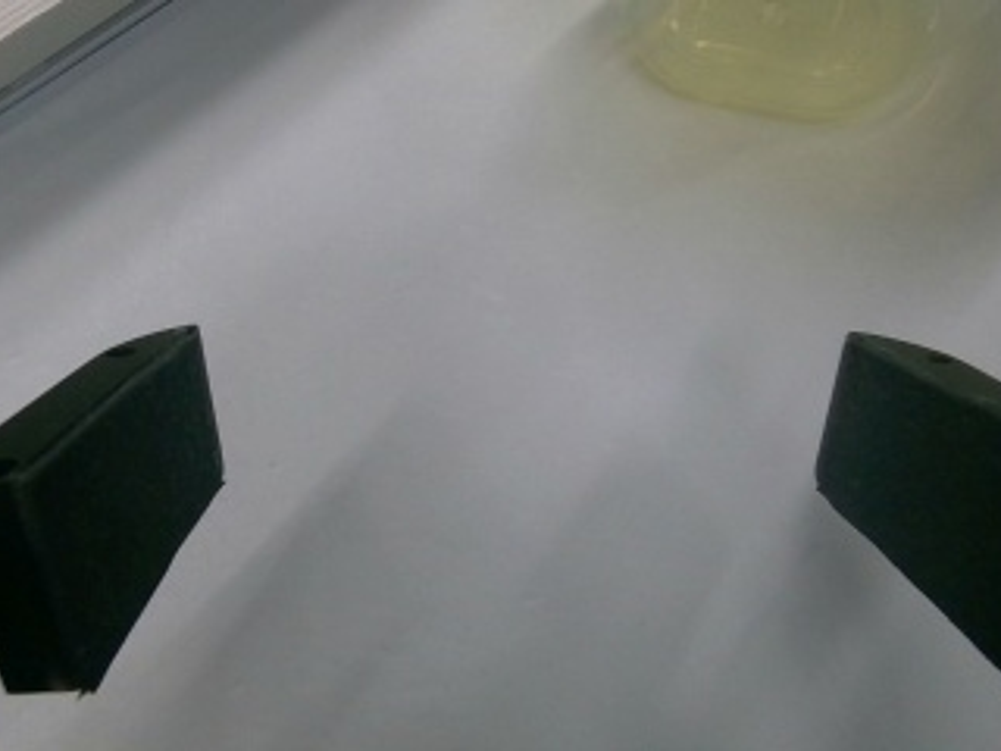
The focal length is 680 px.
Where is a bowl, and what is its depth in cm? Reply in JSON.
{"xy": [783, 51], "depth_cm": 16.2}
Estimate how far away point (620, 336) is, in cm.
13.3
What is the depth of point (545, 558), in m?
0.115
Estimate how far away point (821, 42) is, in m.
0.162
